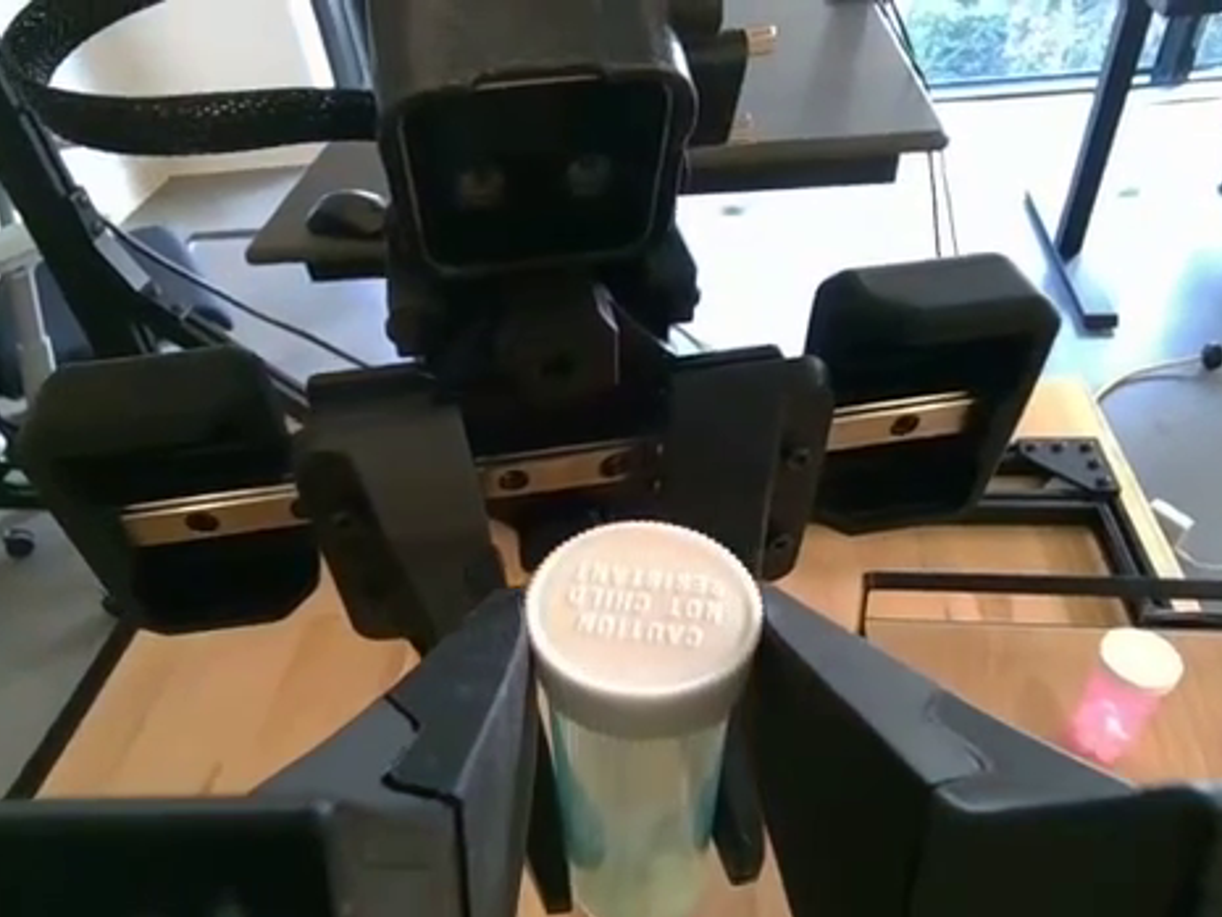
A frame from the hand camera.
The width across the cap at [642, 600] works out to 25 mm.
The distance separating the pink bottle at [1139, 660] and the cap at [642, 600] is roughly 305 mm.
